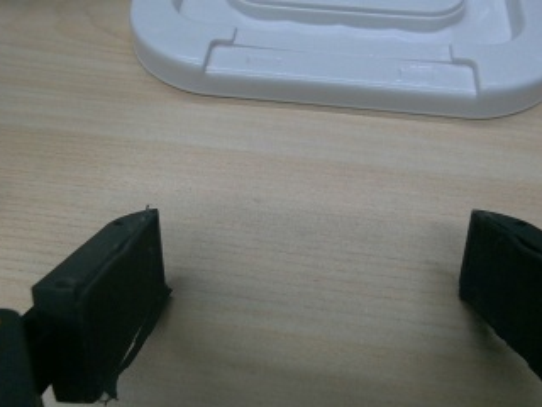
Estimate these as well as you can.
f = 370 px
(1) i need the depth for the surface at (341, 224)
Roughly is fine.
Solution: 4 inches
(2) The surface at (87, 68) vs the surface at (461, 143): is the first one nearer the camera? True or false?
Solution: false
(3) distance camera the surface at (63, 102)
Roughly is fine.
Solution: 5 inches
